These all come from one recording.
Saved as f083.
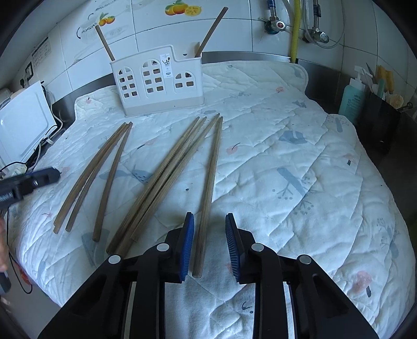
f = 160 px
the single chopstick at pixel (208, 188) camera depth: 154 millimeters.
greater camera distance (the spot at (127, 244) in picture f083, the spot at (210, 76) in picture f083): The spot at (210, 76) in picture f083.
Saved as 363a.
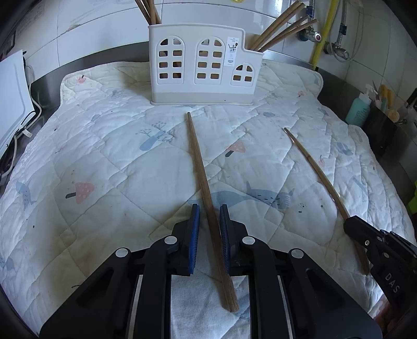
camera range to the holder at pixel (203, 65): 216 millimeters.
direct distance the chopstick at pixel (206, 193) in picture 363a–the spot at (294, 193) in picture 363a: 90 millimeters.
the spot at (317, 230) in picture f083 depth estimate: 111 millimeters.
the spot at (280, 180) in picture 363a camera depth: 156 millimeters.
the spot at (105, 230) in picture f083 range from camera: 130 millimeters.
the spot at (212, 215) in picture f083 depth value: 136 millimeters.
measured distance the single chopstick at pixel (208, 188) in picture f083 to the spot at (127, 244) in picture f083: 93 millimeters.
